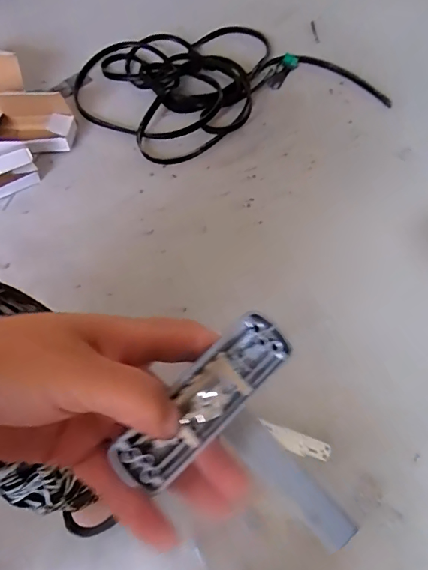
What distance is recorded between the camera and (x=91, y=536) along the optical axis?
625 mm

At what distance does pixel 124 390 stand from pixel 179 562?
1.879 feet

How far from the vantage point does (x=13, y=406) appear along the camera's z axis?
0.17 metres

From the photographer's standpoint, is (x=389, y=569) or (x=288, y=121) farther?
(x=288, y=121)

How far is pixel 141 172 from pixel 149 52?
47.9cm

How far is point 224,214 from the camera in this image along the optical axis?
0.96 meters

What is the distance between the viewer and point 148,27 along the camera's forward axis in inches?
74.12

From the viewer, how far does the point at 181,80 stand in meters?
1.17

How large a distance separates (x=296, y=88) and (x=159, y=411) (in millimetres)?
1234

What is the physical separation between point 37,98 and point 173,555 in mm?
1021

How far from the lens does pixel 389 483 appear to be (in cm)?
66.2

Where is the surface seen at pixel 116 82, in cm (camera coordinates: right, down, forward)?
(-27.9, -57.8, 120.2)

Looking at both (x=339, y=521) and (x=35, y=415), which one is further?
(x=339, y=521)

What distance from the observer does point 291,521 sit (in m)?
0.62

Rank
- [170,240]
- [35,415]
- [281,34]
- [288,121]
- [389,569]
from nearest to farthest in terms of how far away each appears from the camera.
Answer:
1. [35,415]
2. [389,569]
3. [170,240]
4. [288,121]
5. [281,34]

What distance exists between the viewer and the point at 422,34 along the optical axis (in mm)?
1416

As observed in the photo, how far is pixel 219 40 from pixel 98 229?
78.3cm

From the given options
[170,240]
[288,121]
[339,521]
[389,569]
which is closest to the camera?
[339,521]

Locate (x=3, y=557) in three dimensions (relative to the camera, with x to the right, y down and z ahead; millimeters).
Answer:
(-306, 396, 613)

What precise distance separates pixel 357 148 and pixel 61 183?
73.7 cm

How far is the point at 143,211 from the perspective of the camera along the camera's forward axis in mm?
971

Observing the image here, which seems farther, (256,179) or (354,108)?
(354,108)

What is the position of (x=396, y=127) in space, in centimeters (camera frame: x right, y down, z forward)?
(48.9, -42.1, 112.9)
